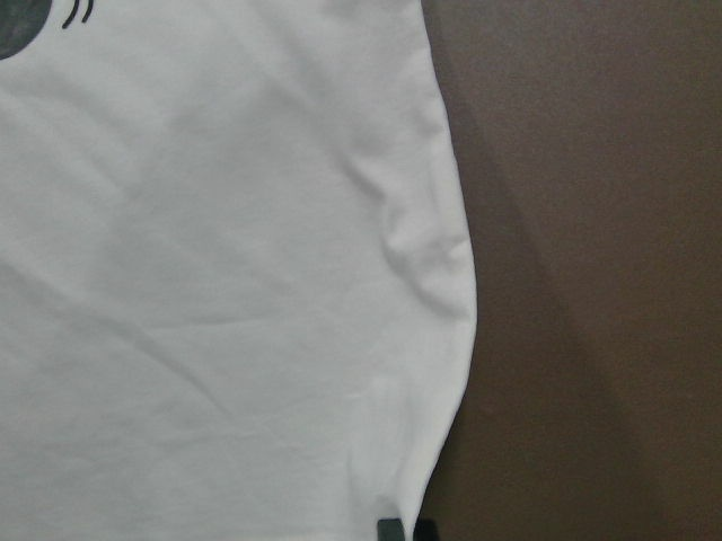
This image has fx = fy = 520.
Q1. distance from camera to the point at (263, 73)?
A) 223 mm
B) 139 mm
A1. A)

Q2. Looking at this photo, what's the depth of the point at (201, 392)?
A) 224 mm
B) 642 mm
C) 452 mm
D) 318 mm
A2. A)

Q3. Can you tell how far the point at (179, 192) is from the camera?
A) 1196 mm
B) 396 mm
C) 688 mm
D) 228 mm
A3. D)

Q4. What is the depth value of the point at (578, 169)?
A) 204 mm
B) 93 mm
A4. A)

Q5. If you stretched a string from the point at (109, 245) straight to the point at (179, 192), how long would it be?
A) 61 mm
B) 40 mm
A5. B)

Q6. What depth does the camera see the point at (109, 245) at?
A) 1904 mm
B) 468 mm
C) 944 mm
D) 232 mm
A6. D)

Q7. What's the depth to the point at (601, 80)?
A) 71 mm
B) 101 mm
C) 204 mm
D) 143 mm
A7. C)

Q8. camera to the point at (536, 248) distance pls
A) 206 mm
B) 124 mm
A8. A)

